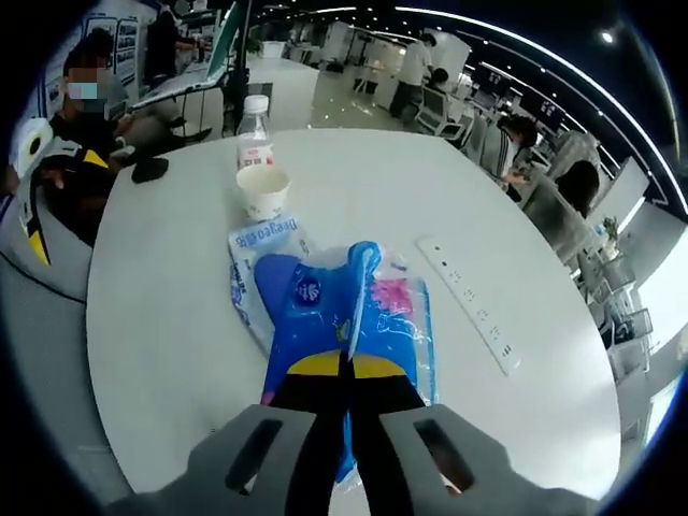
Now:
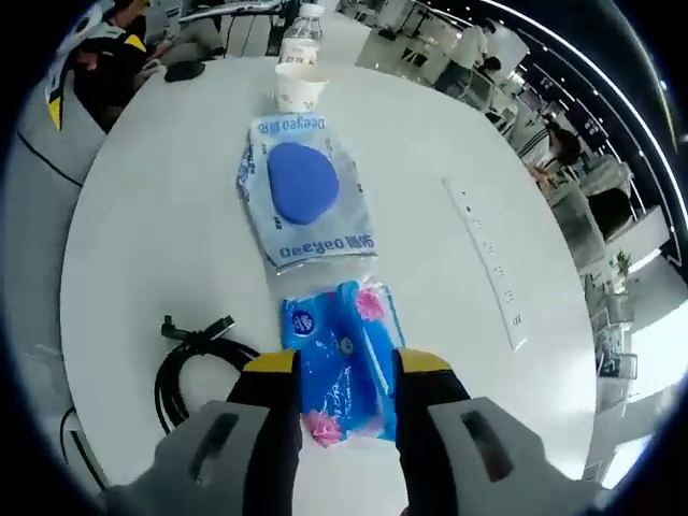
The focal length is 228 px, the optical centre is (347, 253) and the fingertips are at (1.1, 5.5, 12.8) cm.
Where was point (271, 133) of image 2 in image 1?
[249, 245]
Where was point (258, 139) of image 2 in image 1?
[239, 254]
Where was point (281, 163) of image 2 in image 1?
[267, 280]
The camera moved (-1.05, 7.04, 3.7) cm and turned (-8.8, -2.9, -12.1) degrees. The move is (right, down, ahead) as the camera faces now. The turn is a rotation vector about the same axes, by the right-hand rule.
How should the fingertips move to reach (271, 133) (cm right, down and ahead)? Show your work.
Same point in image 1: (249, 245)
Lens distortion: too large to triangulate
Depth by eye ≈ 24.5 cm
Right of the camera ≈ -9.5 cm
Down from the camera ≈ -15.0 cm
Offset = (right, down, depth) − fingertips = (-9.5, -15.0, 24.5) − (1.1, 5.5, 12.8) = (-10.6, -20.5, 11.7) cm
Between the fingers? no
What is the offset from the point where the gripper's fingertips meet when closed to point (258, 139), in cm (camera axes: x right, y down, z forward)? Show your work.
Same point in image 1: (239, 254)
Lens distortion: too large to triangulate
Depth by eye ≈ 23.3 cm
Right of the camera ≈ -10.6 cm
Down from the camera ≈ -13.7 cm
Offset = (right, down, depth) − fingertips = (-10.6, -13.7, 23.3) − (1.1, 5.5, 12.8) = (-11.7, -19.2, 10.5) cm
Between the fingers? no
